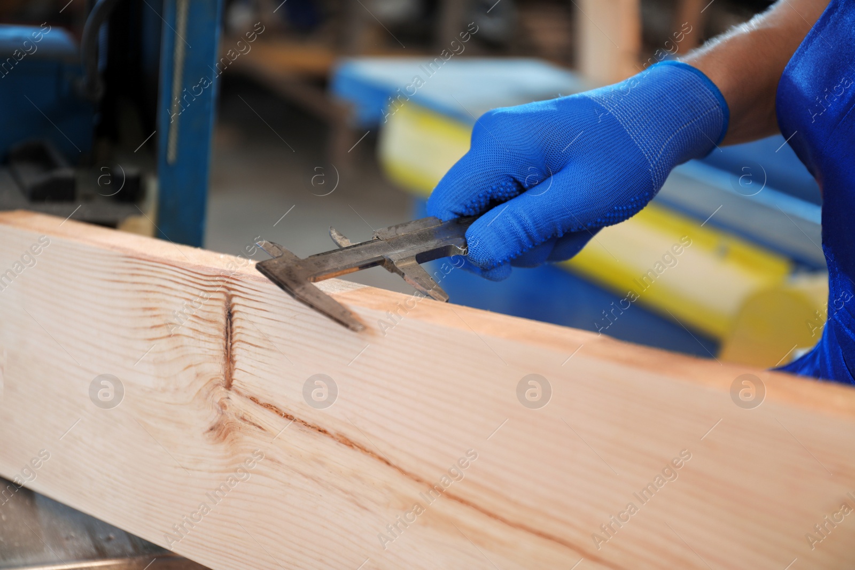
Prompt: Is pixel (799, 334) farther from the camera than pixel (847, 188), or is it the other way around?
Response: Pixel (799, 334)

Prompt: Any idea how far the blue work glove @ (576, 164) is from the sliding caliper @ (363, 256)?
Response: 0.146 m

Prompt: What's the camera depth reading for the blue work glove?
Response: 0.527 m

Prompt: Pixel (799, 334) is how far from pixel (847, 188)?
Response: 0.219 m

